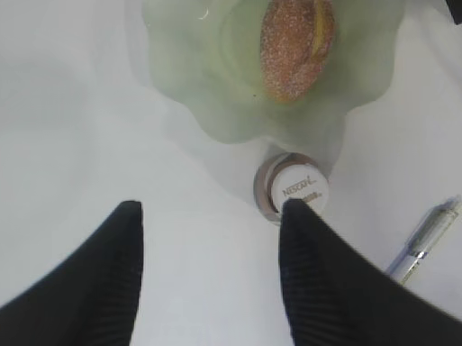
Compared with the jaws, the pen is off to the right.
Looking through the wrist camera, the vertical separation between the gripper's forward line and the pen is 16 cm down.
The camera is separated from the pen by 38 cm.
